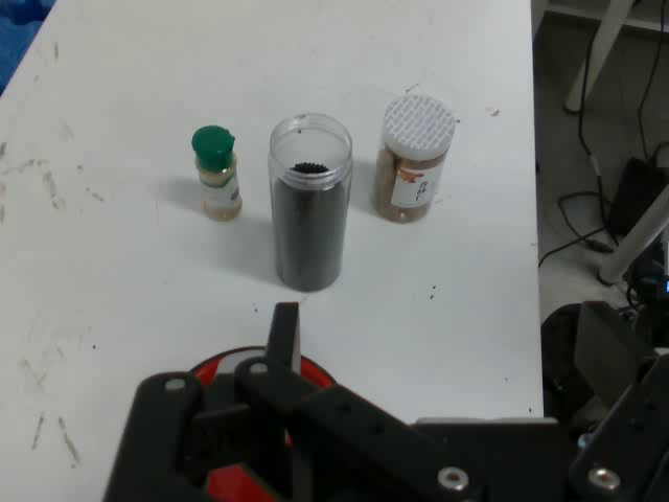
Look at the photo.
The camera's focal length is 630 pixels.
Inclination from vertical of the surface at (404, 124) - 88°
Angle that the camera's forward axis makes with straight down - 31°
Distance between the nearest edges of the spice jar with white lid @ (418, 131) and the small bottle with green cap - 0.13 m
